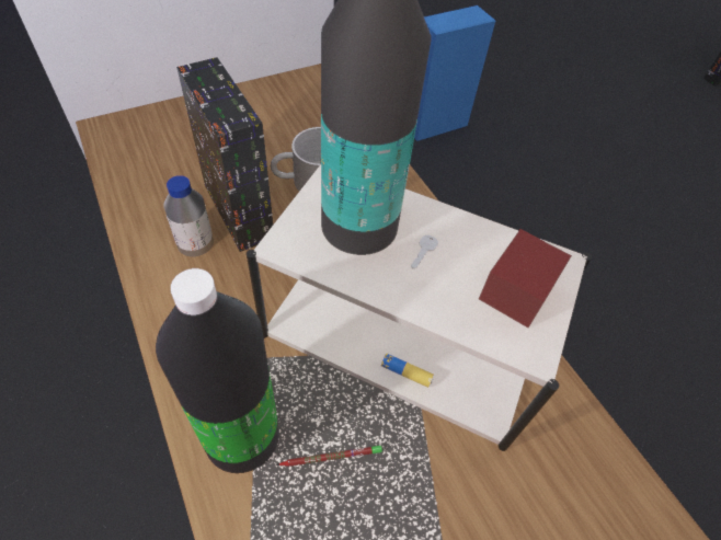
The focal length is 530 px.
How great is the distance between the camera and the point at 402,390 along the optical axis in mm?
670

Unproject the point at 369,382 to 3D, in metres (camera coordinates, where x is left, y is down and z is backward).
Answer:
(-0.012, 0.143, -0.681)

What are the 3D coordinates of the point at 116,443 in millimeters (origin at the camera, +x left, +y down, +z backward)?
(550, 391, -1211)

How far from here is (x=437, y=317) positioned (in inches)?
21.29

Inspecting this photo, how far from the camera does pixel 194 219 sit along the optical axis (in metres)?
0.73

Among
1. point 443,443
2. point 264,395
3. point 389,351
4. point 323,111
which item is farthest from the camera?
point 389,351

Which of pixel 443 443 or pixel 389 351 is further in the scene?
pixel 389 351

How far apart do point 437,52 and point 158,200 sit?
1.10 metres

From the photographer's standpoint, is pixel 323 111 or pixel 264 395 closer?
pixel 323 111

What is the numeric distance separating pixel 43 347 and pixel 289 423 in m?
0.99

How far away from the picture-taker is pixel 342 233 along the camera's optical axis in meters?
0.56

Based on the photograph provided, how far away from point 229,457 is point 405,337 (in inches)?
10.64

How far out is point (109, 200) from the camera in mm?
840

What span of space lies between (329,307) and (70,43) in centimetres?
60.7

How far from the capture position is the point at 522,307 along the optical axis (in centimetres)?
52.3

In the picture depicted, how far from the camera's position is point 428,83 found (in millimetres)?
1697

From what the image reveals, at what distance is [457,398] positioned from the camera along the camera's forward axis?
2.193ft
